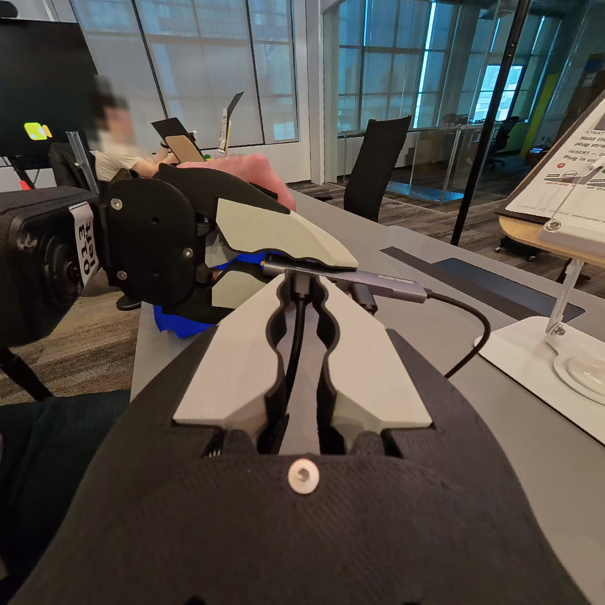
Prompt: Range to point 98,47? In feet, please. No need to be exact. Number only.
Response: 11

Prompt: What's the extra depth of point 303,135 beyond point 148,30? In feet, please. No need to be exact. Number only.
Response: 5

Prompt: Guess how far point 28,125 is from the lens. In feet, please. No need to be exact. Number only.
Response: 8

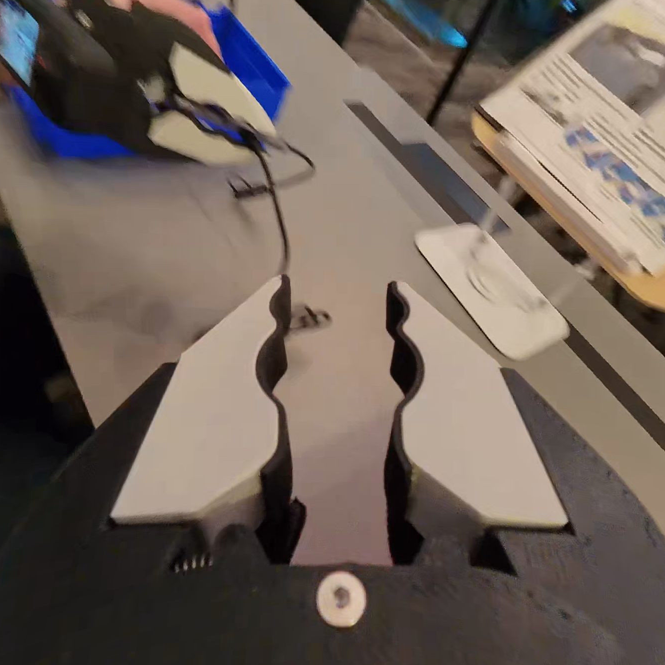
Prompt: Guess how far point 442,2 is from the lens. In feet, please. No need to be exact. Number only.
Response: 13

